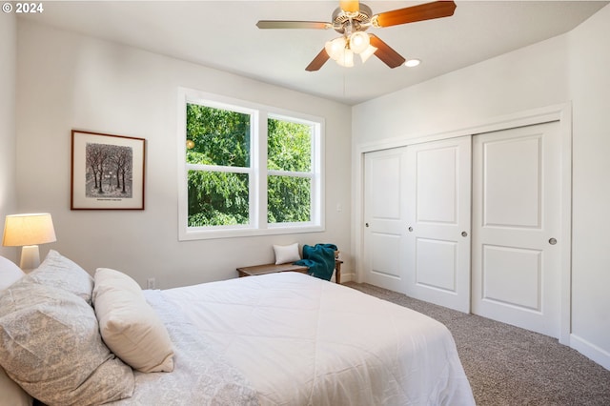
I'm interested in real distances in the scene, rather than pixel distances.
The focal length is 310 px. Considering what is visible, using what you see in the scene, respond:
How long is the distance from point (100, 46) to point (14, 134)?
1.06 meters

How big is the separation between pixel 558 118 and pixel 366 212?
2449 mm

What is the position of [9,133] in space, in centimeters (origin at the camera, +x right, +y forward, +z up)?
(-218, 226, 51)

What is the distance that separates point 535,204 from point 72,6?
4.26 meters

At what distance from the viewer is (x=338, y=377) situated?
1.16m

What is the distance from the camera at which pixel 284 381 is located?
3.51 feet

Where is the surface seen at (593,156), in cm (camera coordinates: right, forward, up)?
(228, 242, 37)

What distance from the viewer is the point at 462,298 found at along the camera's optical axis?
11.1 ft

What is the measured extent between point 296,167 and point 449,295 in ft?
8.16

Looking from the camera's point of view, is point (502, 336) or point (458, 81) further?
point (458, 81)

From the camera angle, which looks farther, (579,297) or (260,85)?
(260,85)

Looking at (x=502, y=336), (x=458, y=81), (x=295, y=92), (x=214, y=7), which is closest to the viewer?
(x=214, y=7)

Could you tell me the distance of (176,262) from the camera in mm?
3195

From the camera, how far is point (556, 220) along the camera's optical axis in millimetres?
2764

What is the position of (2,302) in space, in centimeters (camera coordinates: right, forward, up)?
(-97, 98, -32)

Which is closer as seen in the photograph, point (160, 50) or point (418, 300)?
point (160, 50)

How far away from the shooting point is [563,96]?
268cm

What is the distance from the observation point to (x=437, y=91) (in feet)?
11.8

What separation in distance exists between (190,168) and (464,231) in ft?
10.2

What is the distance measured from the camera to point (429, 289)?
3.73 metres

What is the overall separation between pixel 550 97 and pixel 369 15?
2.01 metres

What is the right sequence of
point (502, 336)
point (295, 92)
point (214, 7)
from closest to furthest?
point (214, 7), point (502, 336), point (295, 92)

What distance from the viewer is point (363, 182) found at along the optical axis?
4605mm
